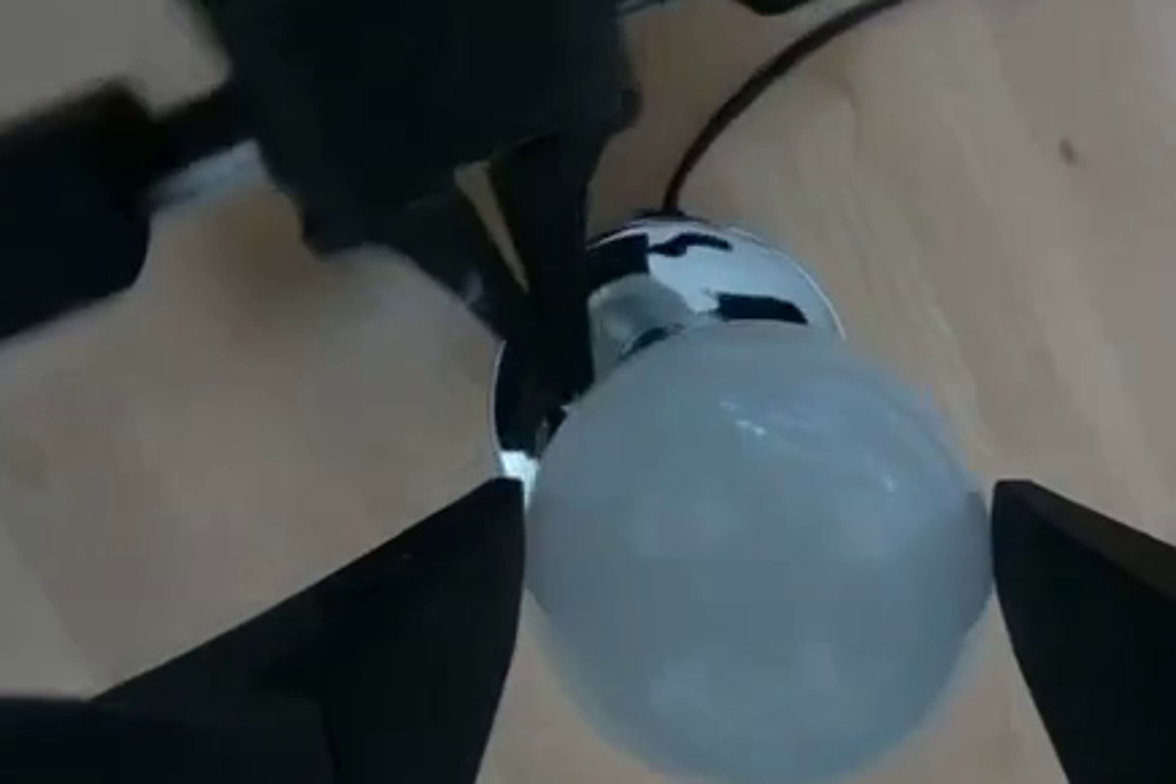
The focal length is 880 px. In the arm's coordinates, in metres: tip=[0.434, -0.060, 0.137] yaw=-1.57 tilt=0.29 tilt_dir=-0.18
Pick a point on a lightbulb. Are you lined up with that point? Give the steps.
Lightbulb: at (752, 550)
Where the gripper would land: (756, 507)
Error right in the picture ≈ -0.001 m
Error up in the picture ≈ -0.004 m
Picture right, in the arm's axes = (cos(yaw), sin(yaw)) = (cos(-1.57), sin(-1.57)) = (0.001, -1.000)
Picture up, in the arm's axes = (-sin(yaw), cos(yaw)) = (1.000, 0.001)
Move = error right · picture right + error up · picture up = -0.001 · (0.001, -1.000) + (-0.004) · (1.000, 0.001) = (-0.004, 0.001) m
Target = tip + move = (0.434, -0.060) + (-0.004, 0.001) = (0.430, -0.059) m
Length of the move = √((-0.004)² + 0.001²) = 0.004 m
Lined up (within 0.02 m)? 0.004 < 0.02, so yes
